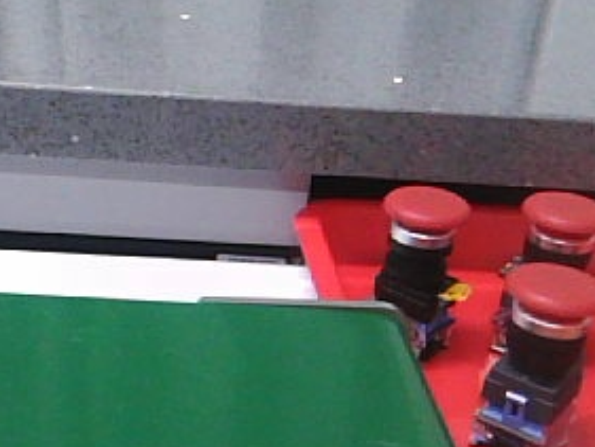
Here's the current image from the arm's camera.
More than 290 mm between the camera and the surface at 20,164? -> Yes
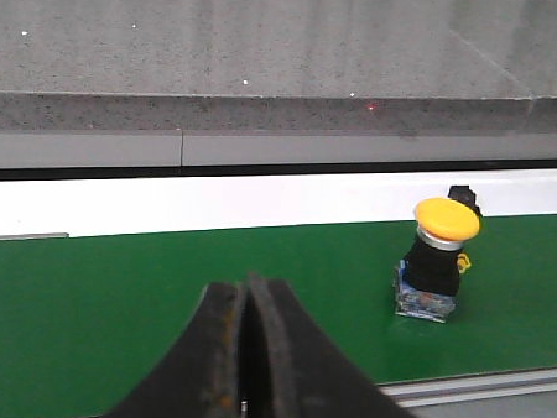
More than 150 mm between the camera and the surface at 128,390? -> Yes
